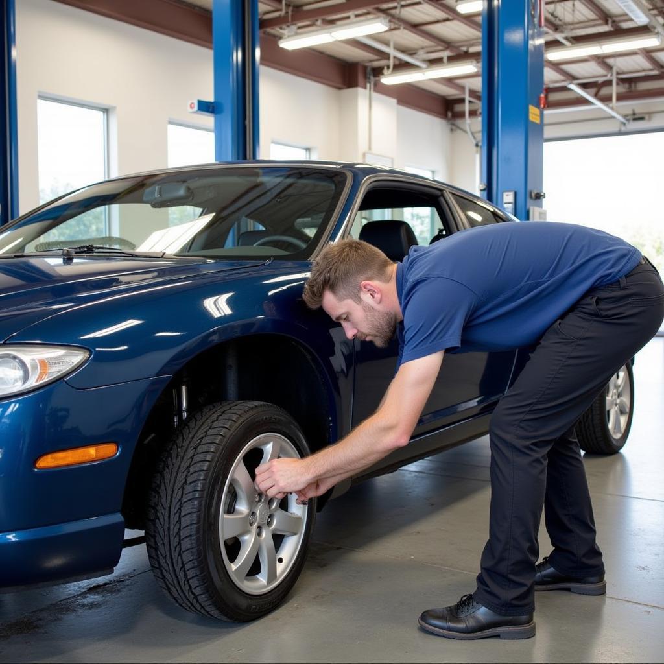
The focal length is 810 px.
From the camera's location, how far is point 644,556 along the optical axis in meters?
2.79

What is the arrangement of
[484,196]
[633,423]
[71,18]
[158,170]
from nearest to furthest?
[158,170]
[633,423]
[484,196]
[71,18]

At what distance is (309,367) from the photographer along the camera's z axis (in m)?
2.44

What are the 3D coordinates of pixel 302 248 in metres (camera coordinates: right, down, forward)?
(-0.10, -0.27, 2.63)

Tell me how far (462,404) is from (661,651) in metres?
1.24

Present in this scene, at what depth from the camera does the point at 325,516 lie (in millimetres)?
3307

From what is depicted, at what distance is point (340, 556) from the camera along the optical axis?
2803mm

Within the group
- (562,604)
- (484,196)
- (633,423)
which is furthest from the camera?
(484,196)

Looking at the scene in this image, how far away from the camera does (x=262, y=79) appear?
13977 mm

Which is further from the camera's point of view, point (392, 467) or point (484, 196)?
point (484, 196)

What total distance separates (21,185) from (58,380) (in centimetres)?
896

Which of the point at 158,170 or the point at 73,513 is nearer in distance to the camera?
the point at 73,513

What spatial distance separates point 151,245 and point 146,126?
958 centimetres

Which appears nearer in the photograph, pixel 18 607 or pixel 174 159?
pixel 18 607

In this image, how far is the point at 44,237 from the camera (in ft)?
9.90

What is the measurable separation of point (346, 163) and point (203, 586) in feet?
5.35

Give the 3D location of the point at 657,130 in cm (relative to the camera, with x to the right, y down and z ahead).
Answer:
(693, -430, 1716)

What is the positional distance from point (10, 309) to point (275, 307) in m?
0.69

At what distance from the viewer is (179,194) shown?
2.99 meters

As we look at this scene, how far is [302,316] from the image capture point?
233cm

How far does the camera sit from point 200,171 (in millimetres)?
3121

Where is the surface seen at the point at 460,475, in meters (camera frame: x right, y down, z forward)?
(0.64, 0.71, 4.00)

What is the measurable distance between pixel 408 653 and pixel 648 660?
597 millimetres
